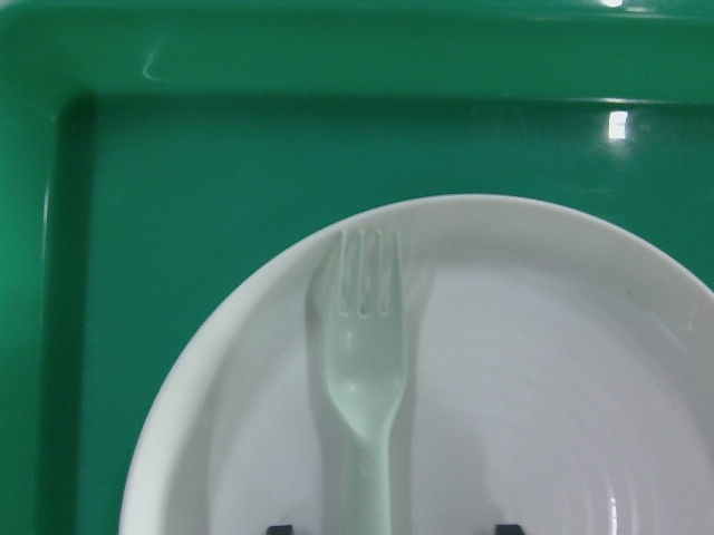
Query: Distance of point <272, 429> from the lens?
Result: 15 cm
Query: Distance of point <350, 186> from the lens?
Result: 16 cm
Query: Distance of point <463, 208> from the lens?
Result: 14 cm
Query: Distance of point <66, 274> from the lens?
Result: 16 cm
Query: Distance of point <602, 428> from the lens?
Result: 15 cm
